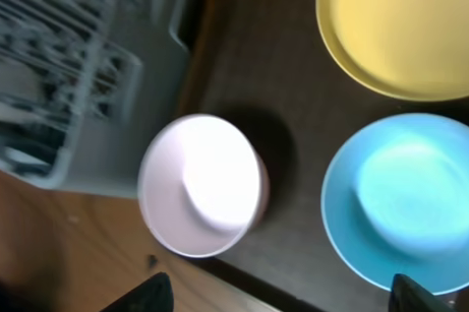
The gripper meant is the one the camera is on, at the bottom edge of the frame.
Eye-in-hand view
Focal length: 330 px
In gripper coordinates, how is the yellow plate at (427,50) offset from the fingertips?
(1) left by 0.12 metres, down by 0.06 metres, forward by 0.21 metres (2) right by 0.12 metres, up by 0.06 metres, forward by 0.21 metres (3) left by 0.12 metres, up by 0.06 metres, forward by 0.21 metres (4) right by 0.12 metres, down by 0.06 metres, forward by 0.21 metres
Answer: 2
